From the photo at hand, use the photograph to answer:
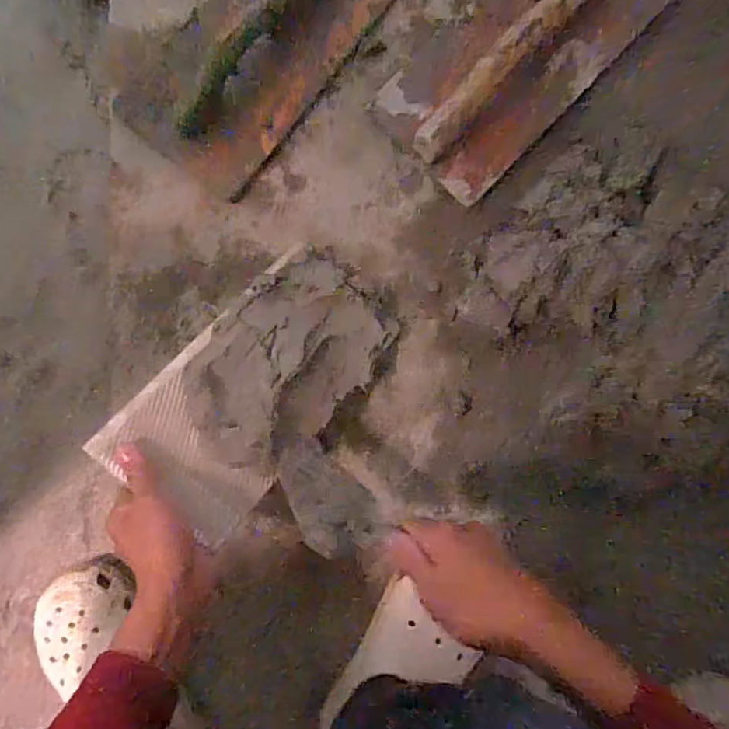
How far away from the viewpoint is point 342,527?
1.462ft

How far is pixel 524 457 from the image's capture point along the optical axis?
548 millimetres

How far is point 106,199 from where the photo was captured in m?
0.542

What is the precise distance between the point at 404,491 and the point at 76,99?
0.514 m

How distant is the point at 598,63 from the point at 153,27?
0.444 metres

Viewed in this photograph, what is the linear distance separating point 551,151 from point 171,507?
484 millimetres

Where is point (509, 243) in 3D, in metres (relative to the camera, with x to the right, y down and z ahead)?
(0.136, -0.113, 0.530)

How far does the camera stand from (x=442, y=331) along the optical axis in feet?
1.814

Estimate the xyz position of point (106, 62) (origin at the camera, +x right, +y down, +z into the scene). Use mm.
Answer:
(-257, -301, 546)

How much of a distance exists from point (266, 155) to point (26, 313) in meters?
0.287

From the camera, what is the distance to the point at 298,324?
1.640 feet

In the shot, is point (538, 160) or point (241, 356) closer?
point (241, 356)

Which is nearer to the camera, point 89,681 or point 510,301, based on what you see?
point 89,681

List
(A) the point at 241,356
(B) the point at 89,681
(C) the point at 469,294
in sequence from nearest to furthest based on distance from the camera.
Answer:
(B) the point at 89,681
(A) the point at 241,356
(C) the point at 469,294

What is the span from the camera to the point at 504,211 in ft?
1.826

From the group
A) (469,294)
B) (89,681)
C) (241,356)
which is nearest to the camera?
(89,681)

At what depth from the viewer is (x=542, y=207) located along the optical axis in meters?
0.535

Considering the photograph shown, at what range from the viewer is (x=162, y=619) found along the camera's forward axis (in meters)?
0.361

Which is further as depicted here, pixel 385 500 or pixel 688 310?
pixel 385 500

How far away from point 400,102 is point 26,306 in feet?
1.397

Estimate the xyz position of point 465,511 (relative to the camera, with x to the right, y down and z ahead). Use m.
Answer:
(0.101, 0.149, 0.558)

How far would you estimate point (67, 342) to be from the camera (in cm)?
53.9

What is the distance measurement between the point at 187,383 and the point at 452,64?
1.331 ft
